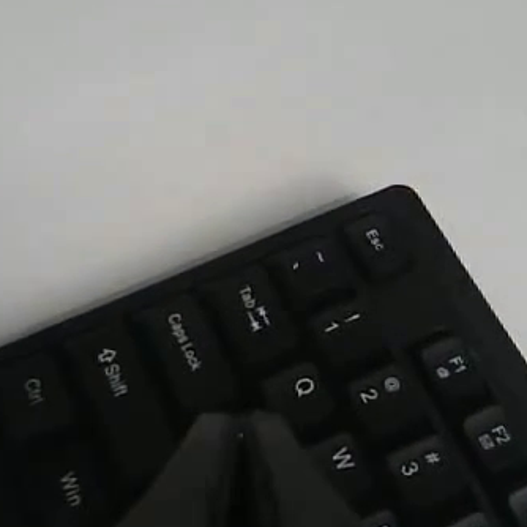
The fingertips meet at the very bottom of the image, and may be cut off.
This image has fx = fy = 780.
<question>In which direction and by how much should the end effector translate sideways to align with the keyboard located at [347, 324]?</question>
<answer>Right by 29mm</answer>
